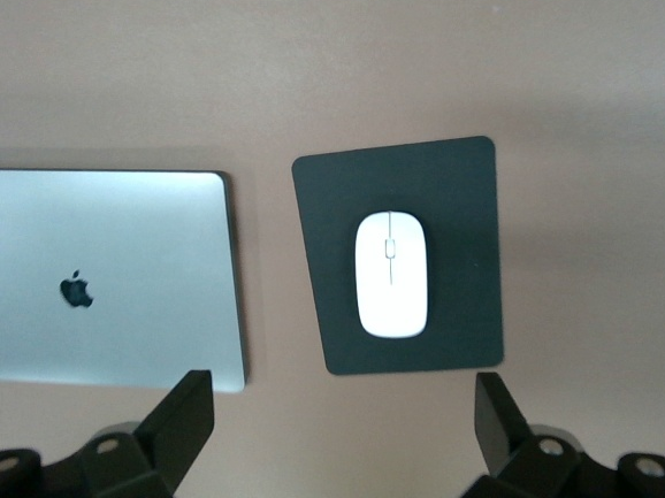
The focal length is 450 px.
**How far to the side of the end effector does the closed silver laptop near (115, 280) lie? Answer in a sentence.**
The sideways correction needed to align the end effector with the closed silver laptop near (115, 280) is 22.1 cm to the left.

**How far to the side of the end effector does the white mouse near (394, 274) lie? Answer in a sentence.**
The sideways correction needed to align the end effector with the white mouse near (394, 274) is 2.8 cm to the right.

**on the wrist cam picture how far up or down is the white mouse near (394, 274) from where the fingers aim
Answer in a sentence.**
The up/down move of the end effector in its own frame that lines it up with the white mouse near (394, 274) is 0.6 cm up.

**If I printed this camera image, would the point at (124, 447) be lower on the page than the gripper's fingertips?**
Yes.

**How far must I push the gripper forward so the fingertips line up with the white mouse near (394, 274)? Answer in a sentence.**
Moving straight along its axis, the tool tip reaches the level of the white mouse near (394, 274) after 20.4 cm.

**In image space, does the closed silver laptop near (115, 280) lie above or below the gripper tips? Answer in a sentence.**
In the picture, the closed silver laptop near (115, 280) is above the gripper tips.

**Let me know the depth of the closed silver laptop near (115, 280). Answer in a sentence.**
In camera coordinates, the closed silver laptop near (115, 280) has a depth of 39.9 cm.

